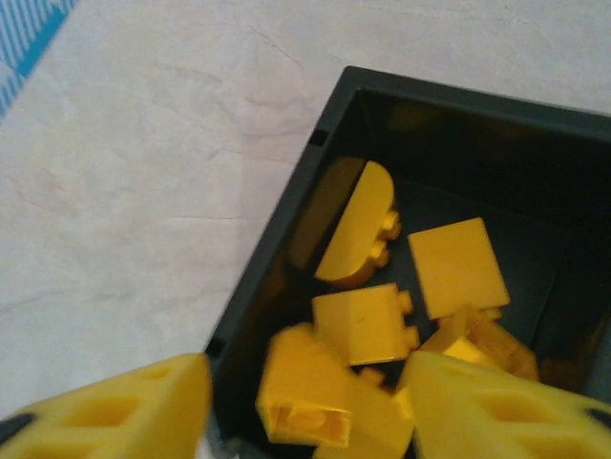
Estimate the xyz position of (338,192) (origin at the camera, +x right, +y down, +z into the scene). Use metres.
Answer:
(0.017, -0.017, 0.171)

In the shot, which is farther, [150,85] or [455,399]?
[150,85]

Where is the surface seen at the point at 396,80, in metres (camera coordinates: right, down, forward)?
(0.037, -0.058, 0.145)

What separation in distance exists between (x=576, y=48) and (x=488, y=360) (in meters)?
0.188

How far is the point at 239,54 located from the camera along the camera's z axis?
11.30 inches

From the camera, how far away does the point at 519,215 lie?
18.6 cm

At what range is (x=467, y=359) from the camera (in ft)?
0.414

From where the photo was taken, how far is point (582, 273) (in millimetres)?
139

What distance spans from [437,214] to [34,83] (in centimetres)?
39.6

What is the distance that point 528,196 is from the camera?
16.7 cm

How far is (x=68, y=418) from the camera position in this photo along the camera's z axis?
2.50 inches

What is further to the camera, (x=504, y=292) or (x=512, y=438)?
(x=504, y=292)

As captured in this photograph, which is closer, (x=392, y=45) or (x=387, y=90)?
(x=387, y=90)

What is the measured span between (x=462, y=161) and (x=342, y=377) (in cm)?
10.6

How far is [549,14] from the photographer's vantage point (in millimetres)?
216

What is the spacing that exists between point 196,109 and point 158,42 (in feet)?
0.300

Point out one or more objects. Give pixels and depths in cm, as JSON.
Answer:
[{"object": "black bin", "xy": [458, 97], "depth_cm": 13.6}]

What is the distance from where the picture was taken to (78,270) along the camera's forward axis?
0.275 meters
